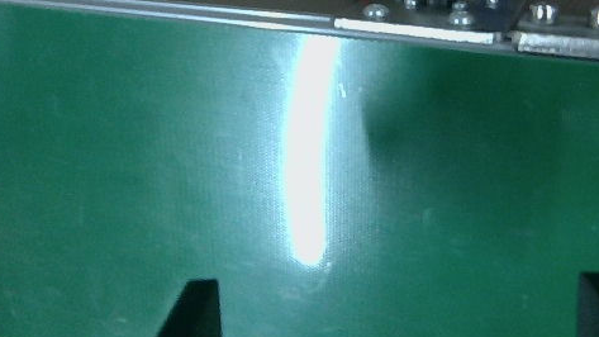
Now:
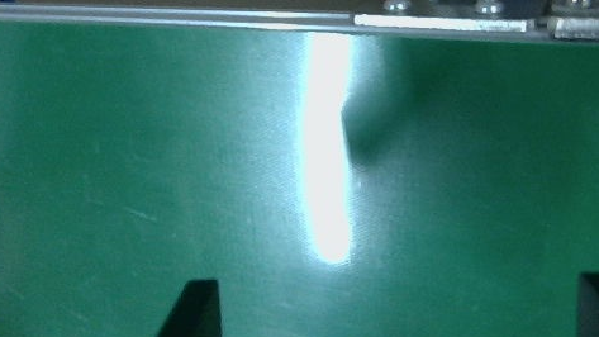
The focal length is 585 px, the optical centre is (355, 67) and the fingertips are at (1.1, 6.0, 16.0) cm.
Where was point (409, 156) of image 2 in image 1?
[387, 156]
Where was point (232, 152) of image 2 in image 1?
[217, 146]
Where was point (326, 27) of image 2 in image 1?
[308, 28]
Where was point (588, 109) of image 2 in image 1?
[553, 118]
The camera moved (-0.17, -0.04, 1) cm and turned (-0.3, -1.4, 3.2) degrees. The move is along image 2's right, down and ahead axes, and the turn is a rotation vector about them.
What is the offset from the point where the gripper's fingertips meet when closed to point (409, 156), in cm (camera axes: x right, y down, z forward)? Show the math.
Same point in image 1: (387, 156)
Lens distortion: small
With the camera's turn undone = (387, 156) rotated by (0.3, 1.4, -3.2) degrees = (406, 151)
Shift in y = 151 - 156 = -5 px, too small to triangulate
Depth by eye ~ 16.3 cm
Right of the camera = (x - centre x) * depth / focal length = (409 - 355) * 16.3 / 585 = 1.5 cm
Down from the camera = (y - centre y) * depth / focal length = (156 - 67) * 16.3 / 585 = 2.5 cm
From the fingertips = (right, down, depth) - fingertips = (1.5, 2.5, 16.3) - (1.1, 6.0, 16.0) = (0.4, -3.5, 0.3) cm
Between the fingers? no
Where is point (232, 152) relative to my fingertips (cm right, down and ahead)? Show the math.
Same point in image 1: (217, 146)
Lens distortion: small
With the camera's turn undone = (217, 146) rotated by (0.3, 1.4, -3.2) degrees = (237, 150)
Shift in x = 237 - 232 = 5 px, too small to triangulate
Depth by eye ~ 18.4 cm
Right of the camera = (x - centre x) * depth / focal length = (232 - 355) * 18.4 / 585 = -3.9 cm
Down from the camera = (y - centre y) * depth / focal length = (152 - 67) * 18.4 / 585 = 2.7 cm
From the fingertips = (right, down, depth) - fingertips = (-3.9, 2.7, 18.4) - (1.1, 6.0, 16.0) = (-5.0, -3.3, 2.4) cm
Between the fingers? no
